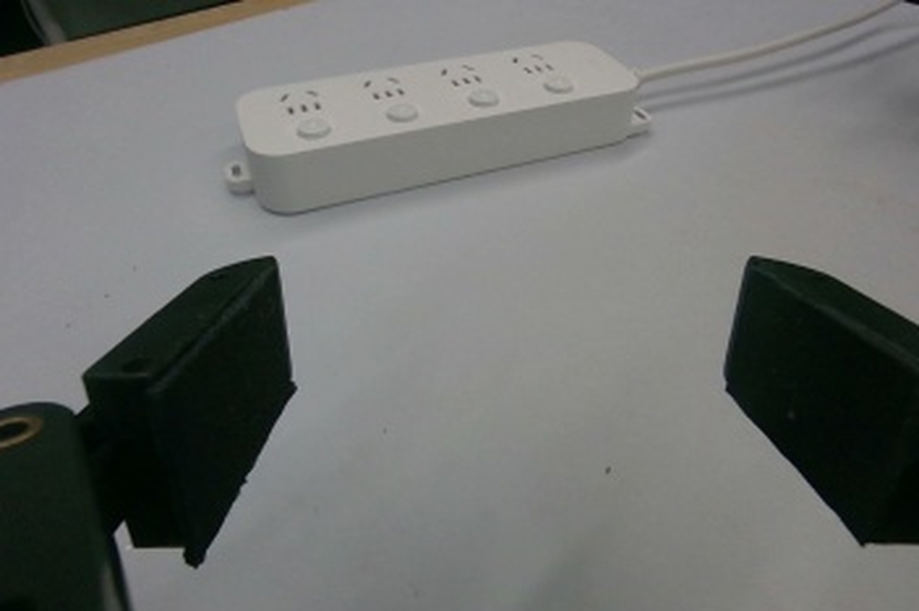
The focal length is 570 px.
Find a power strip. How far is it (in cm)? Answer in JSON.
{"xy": [439, 124], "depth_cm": 26.3}
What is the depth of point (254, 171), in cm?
25.1
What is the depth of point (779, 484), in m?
0.170
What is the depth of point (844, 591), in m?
0.148
